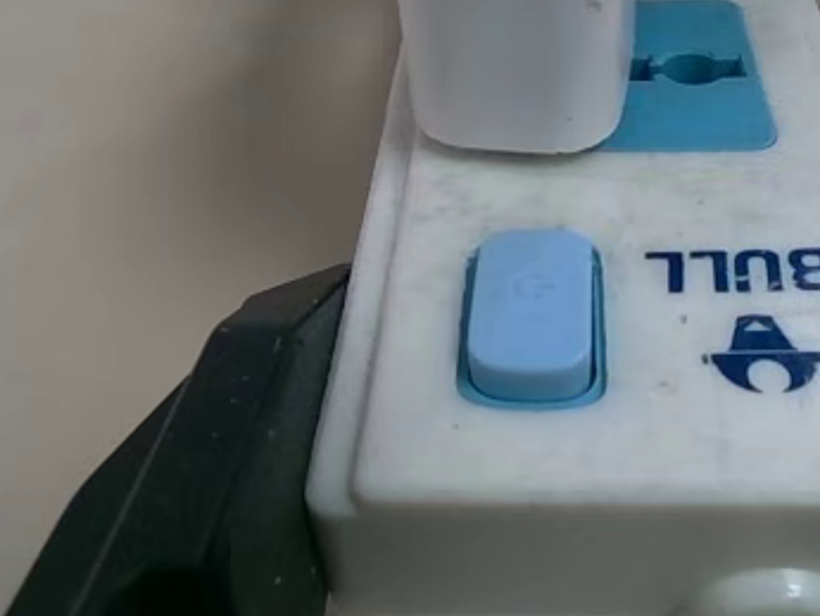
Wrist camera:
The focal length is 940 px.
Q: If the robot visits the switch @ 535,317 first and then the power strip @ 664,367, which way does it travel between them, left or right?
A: Right
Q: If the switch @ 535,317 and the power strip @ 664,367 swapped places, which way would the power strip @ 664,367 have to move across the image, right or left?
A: Left
